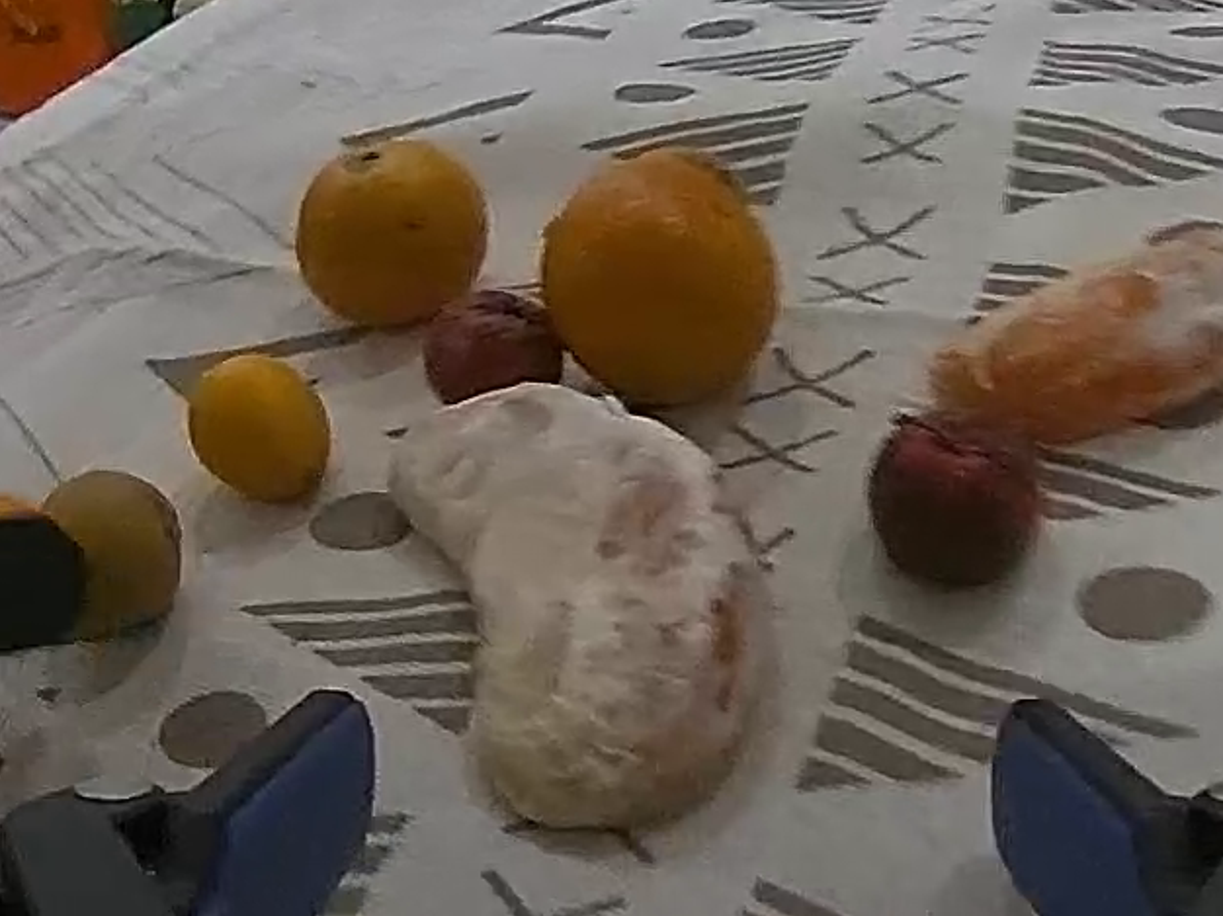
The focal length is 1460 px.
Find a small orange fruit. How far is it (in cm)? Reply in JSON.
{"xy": [393, 223], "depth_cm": 27.7}
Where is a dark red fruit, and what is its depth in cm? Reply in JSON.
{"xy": [956, 487], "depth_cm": 20.0}
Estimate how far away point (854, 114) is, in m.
0.32
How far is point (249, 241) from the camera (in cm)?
32.6
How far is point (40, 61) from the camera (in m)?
2.41
